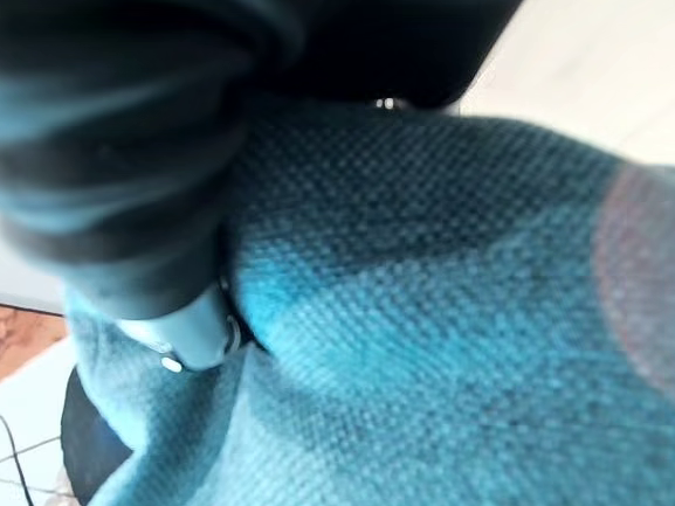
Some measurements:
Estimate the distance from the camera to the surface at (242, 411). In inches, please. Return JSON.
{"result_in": 3.0}

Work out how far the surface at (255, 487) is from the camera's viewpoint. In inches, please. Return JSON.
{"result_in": 2.7}

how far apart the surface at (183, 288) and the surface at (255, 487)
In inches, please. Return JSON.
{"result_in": 1.6}

